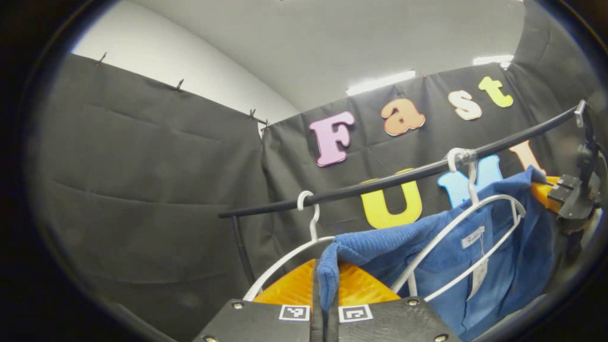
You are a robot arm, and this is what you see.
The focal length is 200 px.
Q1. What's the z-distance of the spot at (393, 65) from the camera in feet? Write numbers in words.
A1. Seven feet.

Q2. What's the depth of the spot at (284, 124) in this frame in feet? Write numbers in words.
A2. Four feet.

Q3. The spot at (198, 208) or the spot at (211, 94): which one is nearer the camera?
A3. The spot at (198, 208).

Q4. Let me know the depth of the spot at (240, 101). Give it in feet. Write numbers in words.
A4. Six feet.

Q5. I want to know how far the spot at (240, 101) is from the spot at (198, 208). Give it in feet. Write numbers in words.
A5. Four feet.

